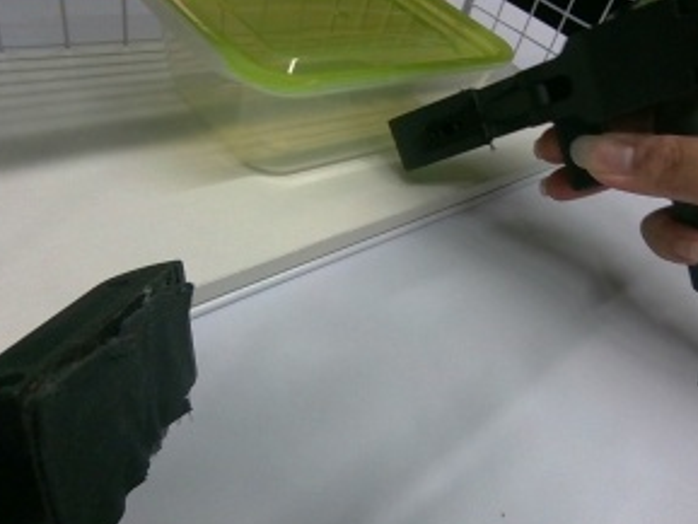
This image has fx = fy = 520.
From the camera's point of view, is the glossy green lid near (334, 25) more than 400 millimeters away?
No

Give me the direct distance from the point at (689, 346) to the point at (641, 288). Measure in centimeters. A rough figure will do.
4 centimeters

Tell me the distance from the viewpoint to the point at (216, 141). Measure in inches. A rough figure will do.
9 inches

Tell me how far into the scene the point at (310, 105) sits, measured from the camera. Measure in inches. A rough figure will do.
8 inches

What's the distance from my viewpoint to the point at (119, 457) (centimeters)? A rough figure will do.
7 centimeters

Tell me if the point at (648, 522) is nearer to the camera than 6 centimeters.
No

